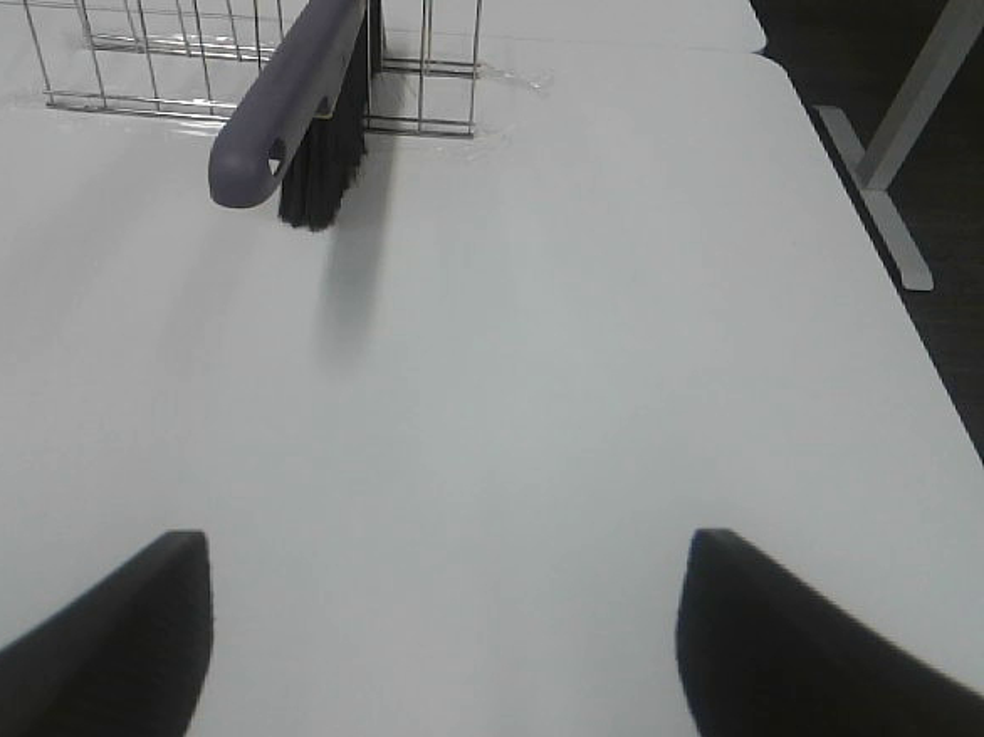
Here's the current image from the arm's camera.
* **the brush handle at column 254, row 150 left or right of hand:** left
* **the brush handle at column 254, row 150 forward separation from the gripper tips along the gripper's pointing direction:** 263 mm
